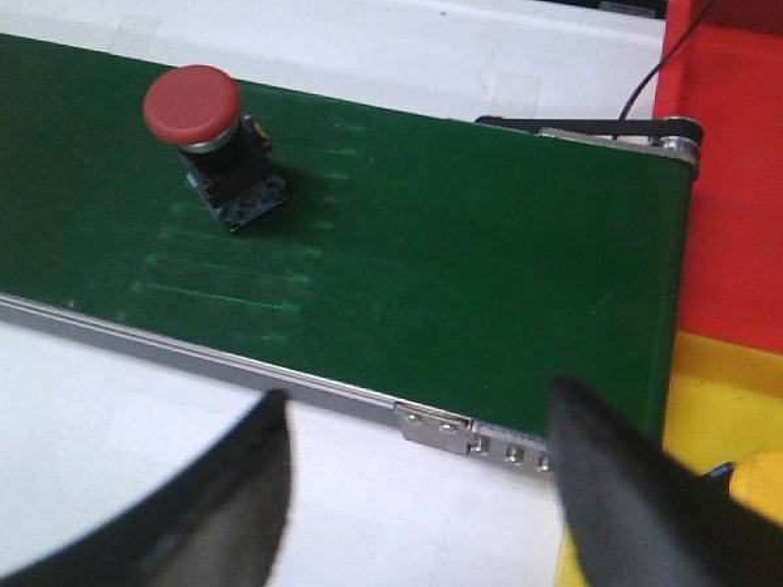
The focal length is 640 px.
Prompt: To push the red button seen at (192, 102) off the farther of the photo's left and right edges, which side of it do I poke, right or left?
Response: Left

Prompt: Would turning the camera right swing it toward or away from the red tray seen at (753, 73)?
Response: Toward

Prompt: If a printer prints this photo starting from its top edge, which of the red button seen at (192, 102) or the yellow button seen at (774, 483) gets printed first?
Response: The red button

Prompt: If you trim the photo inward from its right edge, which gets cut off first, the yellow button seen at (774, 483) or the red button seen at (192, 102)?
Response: The yellow button

